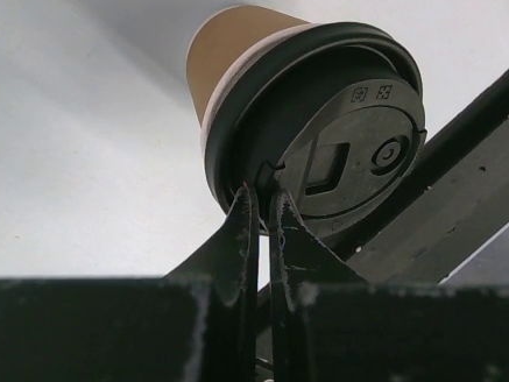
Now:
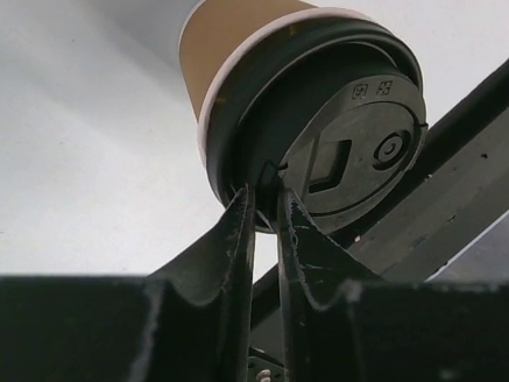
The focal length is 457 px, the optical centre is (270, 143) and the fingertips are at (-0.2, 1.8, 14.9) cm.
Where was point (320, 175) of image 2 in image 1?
[317, 178]
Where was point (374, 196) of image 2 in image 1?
[371, 201]
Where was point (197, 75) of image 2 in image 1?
[202, 85]
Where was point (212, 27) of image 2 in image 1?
[216, 43]
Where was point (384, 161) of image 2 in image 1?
[382, 166]
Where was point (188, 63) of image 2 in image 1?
[193, 75]
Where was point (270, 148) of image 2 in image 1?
[268, 148]
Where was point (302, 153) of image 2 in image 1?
[299, 154]
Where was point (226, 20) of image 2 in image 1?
[229, 36]
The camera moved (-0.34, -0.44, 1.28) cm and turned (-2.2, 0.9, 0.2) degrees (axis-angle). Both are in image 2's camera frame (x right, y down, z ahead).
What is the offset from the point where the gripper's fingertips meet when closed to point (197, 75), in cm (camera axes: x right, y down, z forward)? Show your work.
Same point in image 1: (202, 85)
Lens distortion: small
With the camera's turn undone = (202, 85) rotated by (2.2, -0.9, -0.2) degrees = (194, 67)
Shift in y = 67 − 75 = -8 px, too small to triangulate
Depth by eye ≈ 18.7 cm
Right of the camera = (x − centre x) × depth / focal length = (197 − 270) × 18.7 / 457 = -3.0 cm
Down from the camera = (y − centre y) × depth / focal length = (75 − 143) × 18.7 / 457 = -2.8 cm
From the fingertips = (right, down, depth) − fingertips = (-3.0, -2.8, 18.7) − (-0.2, 1.8, 14.9) = (-2.8, -4.6, 3.8) cm
If I closed now, would that point be between the fingertips? no
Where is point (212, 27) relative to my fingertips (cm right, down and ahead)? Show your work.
Same point in image 1: (216, 43)
Lens distortion: small
With the camera's turn undone = (216, 43) rotated by (2.2, -0.9, -0.2) degrees = (208, 24)
Shift in x = 208 − 212 = -4 px, too small to triangulate
Depth by eye ≈ 19.3 cm
Right of the camera = (x − centre x) × depth / focal length = (212 − 270) × 19.3 / 457 = -2.4 cm
Down from the camera = (y − centre y) × depth / focal length = (27 − 143) × 19.3 / 457 = -4.9 cm
From the fingertips = (right, down, depth) − fingertips = (-2.4, -4.9, 19.3) − (-0.2, 1.8, 14.9) = (-2.2, -6.7, 4.4) cm
If I closed now, would that point be between the fingertips? no
